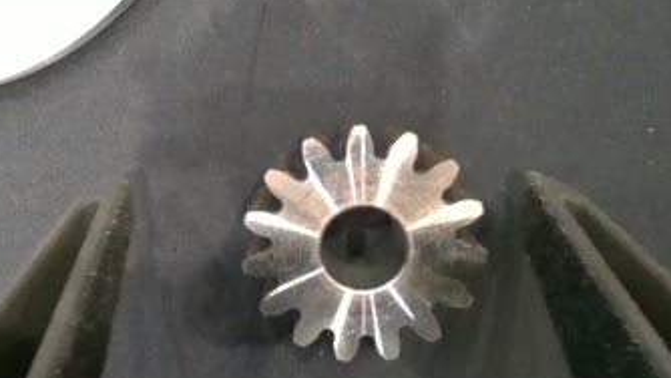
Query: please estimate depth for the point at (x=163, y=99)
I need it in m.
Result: 0.133 meters
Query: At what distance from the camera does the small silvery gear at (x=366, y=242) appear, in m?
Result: 0.129 meters
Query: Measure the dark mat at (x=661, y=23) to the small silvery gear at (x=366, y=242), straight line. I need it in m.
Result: 0.070 meters
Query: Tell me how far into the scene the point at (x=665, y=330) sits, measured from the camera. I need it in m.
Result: 0.095 meters
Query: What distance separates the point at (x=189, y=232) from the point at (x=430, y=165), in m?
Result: 0.052 meters
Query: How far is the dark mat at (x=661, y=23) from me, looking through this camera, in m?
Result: 0.134 meters
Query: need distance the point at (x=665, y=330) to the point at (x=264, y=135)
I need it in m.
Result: 0.079 meters
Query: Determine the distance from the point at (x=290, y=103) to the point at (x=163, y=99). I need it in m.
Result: 0.026 meters
